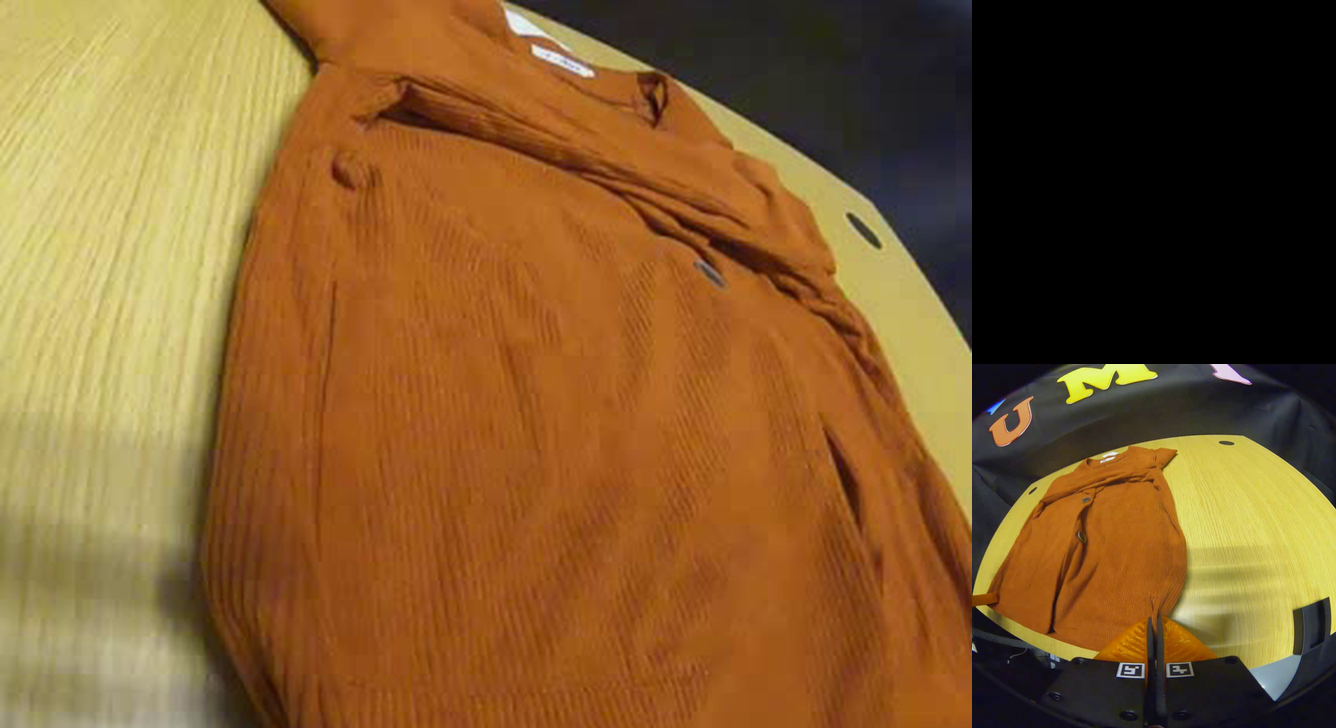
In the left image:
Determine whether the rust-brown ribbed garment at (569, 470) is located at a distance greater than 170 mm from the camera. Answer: yes
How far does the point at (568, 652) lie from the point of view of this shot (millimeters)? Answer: 185 mm
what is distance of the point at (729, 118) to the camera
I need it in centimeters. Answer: 72.2 cm
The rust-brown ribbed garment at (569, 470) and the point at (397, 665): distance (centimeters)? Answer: 9.3 cm
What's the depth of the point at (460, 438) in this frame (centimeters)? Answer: 21.5 cm
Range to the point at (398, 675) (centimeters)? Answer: 16.0 cm
